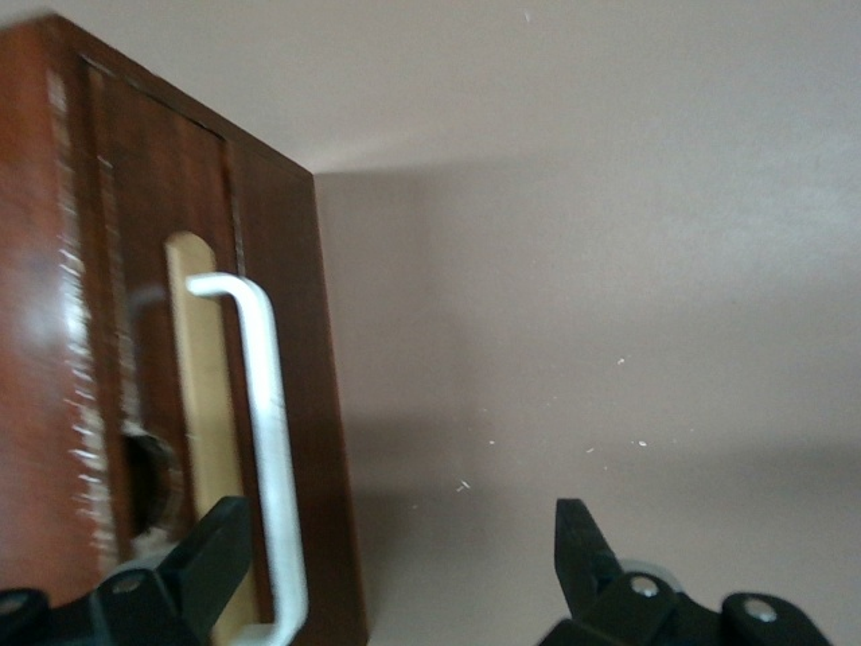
Query: fingertips—the shut drawer at (162, 311) distance? Measure in m. A rough figure will do. Number only.
Result: 0.13
